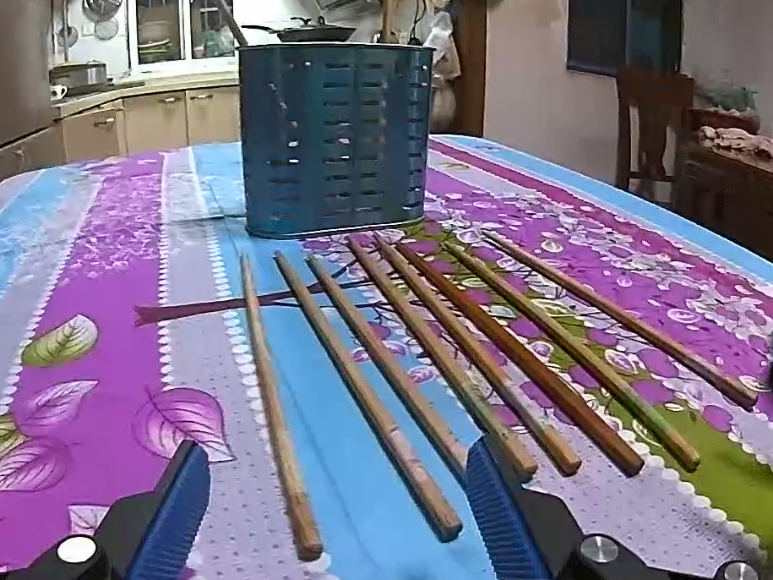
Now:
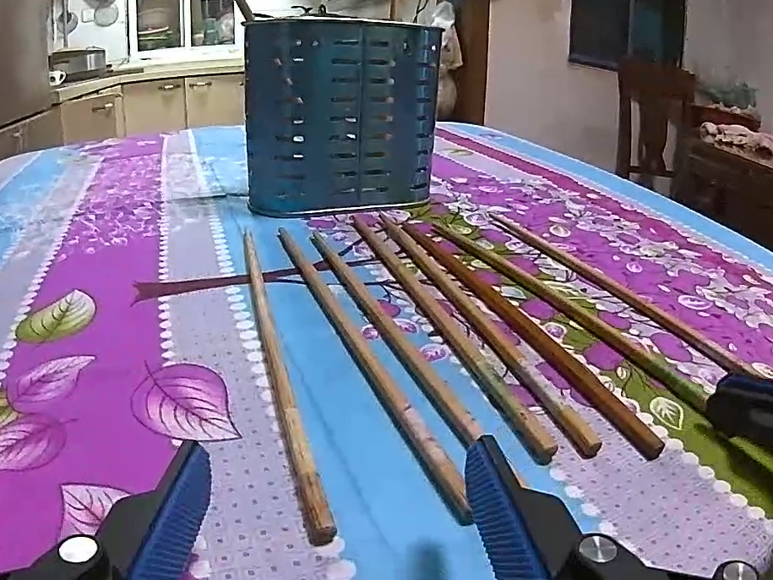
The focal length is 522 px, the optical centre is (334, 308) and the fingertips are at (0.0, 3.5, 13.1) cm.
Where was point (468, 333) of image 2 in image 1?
[455, 354]
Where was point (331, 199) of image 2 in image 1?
[326, 220]
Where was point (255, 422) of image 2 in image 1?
[249, 444]
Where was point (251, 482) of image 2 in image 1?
[245, 502]
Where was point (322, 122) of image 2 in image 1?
[316, 144]
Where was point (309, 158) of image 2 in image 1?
[304, 180]
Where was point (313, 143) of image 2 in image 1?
[308, 165]
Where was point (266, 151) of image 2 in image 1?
[262, 174]
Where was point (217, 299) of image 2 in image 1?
[214, 324]
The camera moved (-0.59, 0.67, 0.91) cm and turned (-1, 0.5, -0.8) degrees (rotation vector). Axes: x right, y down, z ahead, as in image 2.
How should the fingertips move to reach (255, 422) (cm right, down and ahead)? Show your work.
Match in image 1: (249, 444)
Lens distortion: small
Corrected for the turn = (249, 444) rotated by (1, -0.5, 0.8) degrees = (243, 433)
Disparity in x = 243 - 255 = -12 px
Pixels from centre = 243 - 334 = -91 px
Depth = (focal length × move right - pixels from centre × move ahead) / disparity = (522 × (-0.59) - (-91) × 0.91) / (-12) = (-307.98 - (-82.81)) / (-12) = -225.17 / (-12) = 18.8 cm
Right of the camera = (x - centre x) × depth / focal length = (255 - 334) × 18.8 / 522 = -2.8 cm
Down from the camera = (y - centre y) × depth / focal length = (422 - 308) × 18.8 / 522 = 4.1 cm
Offset = (right, down, depth) - fingertips = (-2.8, 4.1, 18.8) - (0.0, 3.5, 13.1) = (-2.8, 0.6, 5.7) cm
Between the fingers? no
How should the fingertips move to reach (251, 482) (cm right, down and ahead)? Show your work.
Match in image 1: (245, 502)
Lens distortion: too large to triangulate
Depth ≈ 15.4 cm
Right of the camera ≈ -2.6 cm
Down from the camera ≈ 5.4 cm
Offset = (right, down, depth) - fingertips = (-2.6, 5.4, 15.4) - (0.0, 3.5, 13.1) = (-2.6, 1.9, 2.3) cm
Between the fingers? no
